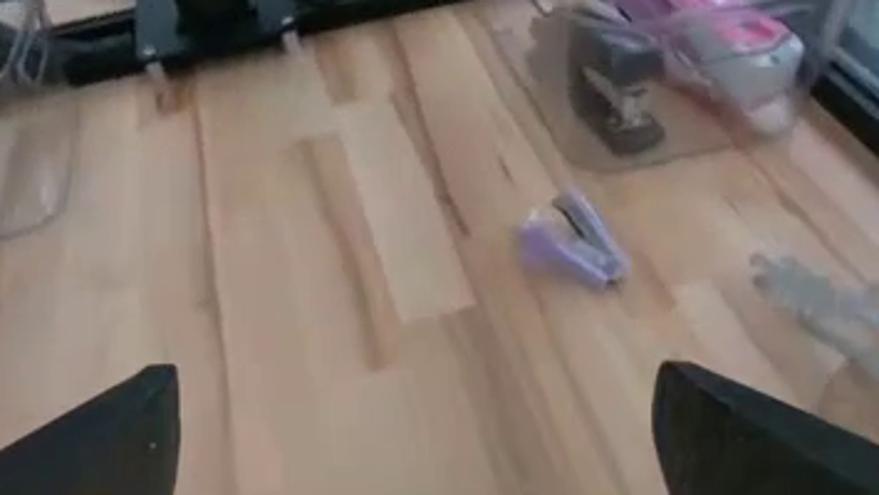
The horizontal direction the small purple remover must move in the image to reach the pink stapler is right.
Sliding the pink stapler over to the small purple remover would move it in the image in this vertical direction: down.
